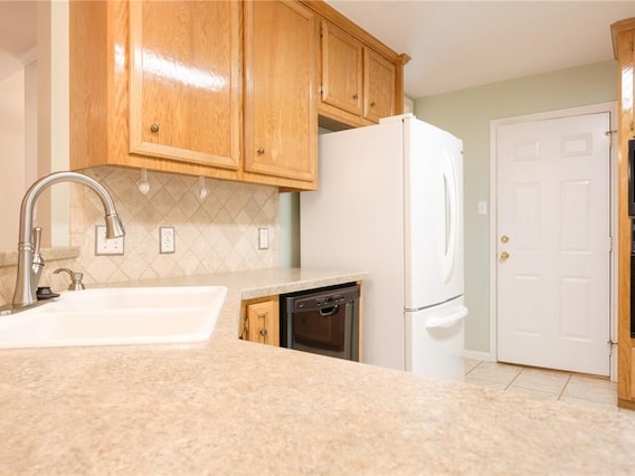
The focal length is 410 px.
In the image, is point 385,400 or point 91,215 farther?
point 91,215

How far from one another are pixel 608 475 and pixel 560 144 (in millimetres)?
3590

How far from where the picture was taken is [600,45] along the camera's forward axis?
2.91m

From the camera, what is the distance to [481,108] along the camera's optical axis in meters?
3.71

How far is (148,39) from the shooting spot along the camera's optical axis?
58.3 inches

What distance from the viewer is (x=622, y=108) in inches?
104

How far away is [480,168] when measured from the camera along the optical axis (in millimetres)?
3703

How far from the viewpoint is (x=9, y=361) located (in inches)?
26.9

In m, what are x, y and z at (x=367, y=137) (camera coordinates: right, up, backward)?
(0.27, 0.55, -2.27)

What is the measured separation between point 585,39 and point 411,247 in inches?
81.4

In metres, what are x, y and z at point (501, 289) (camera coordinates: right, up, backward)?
(1.60, -0.45, -3.61)

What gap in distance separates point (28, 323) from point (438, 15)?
102 inches

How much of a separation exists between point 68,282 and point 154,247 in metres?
0.40

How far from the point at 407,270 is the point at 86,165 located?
1.52 metres

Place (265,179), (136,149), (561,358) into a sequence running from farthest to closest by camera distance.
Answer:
1. (561,358)
2. (265,179)
3. (136,149)

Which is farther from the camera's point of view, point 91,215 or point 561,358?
point 561,358

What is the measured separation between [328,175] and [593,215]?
2212 millimetres

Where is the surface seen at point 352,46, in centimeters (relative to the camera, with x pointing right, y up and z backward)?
(22, 121, -259)

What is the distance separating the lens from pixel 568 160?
10.9 feet

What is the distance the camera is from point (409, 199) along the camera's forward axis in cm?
210

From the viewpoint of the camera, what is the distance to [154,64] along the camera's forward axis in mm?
1500

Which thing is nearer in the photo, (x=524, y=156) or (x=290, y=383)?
(x=290, y=383)

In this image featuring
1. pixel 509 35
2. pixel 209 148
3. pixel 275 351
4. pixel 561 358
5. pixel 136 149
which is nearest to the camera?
pixel 275 351
